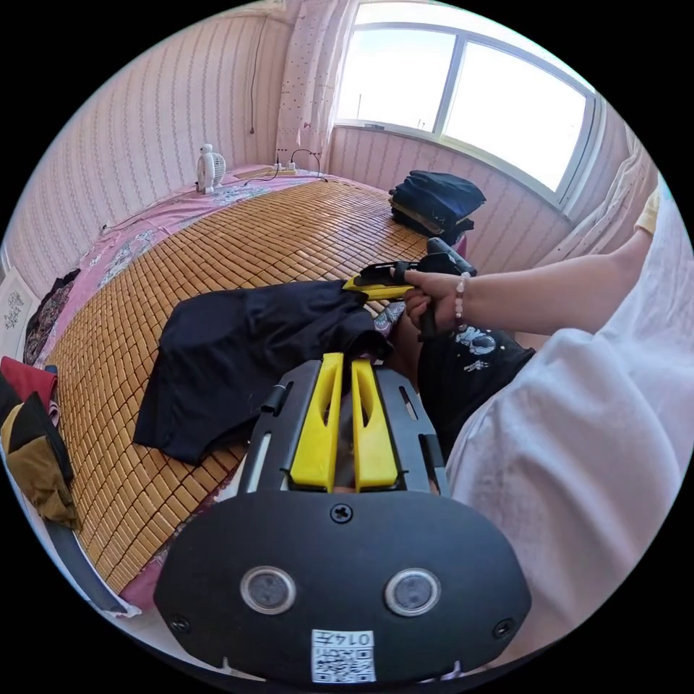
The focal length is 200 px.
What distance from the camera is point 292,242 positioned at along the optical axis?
51.8 cm

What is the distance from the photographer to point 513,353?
250 millimetres

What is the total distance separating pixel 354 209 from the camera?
2.277 ft

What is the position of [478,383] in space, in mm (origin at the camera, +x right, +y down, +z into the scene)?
(184, 42, 257)

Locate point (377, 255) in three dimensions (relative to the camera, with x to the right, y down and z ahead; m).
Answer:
(0.072, -0.273, 0.522)

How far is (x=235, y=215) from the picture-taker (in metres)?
0.596

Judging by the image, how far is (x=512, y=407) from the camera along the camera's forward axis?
0.561ft

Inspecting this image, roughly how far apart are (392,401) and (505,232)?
1616 mm

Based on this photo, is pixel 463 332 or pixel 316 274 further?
pixel 316 274

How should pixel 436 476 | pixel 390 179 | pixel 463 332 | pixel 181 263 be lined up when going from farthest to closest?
1. pixel 390 179
2. pixel 181 263
3. pixel 463 332
4. pixel 436 476

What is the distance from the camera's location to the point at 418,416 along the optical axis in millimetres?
82

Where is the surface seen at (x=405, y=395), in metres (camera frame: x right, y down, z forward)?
(0.026, 0.020, 0.093)

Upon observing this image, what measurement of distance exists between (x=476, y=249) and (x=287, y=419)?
1.688 meters

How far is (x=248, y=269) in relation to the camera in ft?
1.451

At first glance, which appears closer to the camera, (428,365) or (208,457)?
(208,457)

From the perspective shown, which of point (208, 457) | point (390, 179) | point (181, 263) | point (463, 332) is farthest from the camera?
point (390, 179)

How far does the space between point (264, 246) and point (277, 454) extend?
59.1cm

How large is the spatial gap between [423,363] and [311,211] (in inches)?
26.72

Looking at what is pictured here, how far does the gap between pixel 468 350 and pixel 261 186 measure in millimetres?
1201

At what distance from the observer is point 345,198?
75.8 centimetres

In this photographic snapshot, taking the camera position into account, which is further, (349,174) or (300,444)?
(349,174)

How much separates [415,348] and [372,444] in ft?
1.190

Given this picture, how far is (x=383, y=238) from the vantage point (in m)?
0.578
